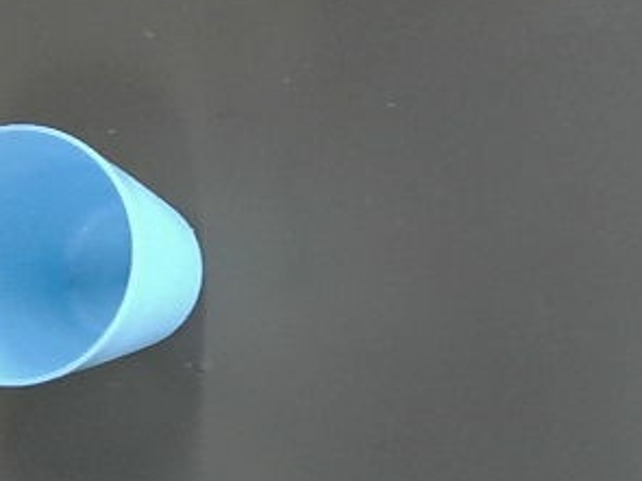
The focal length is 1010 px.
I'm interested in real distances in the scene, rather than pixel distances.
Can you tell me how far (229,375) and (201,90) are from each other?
0.107 metres

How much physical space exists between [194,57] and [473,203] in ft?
0.395

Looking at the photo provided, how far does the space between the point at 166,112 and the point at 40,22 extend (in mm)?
65

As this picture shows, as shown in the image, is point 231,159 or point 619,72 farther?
point 231,159

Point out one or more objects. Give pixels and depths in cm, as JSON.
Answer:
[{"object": "blue cup", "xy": [33, 257], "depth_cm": 37.1}]

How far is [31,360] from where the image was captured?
12.97 inches

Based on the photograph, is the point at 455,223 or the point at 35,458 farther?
the point at 35,458

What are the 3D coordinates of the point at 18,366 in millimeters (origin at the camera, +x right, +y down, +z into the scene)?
(-93, 39, 319)

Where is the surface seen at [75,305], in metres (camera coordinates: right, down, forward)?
(-0.091, 0.024, 0.384)

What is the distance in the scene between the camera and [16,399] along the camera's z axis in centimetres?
38.8

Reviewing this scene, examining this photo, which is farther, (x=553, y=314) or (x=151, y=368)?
(x=151, y=368)

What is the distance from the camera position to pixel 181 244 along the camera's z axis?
0.353 metres

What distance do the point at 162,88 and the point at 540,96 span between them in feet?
0.468

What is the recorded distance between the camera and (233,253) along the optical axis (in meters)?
0.374

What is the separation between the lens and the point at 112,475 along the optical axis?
37.5cm

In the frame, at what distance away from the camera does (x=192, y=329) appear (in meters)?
0.375

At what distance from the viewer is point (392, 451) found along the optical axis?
351 mm

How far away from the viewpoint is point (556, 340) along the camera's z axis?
1.121 feet
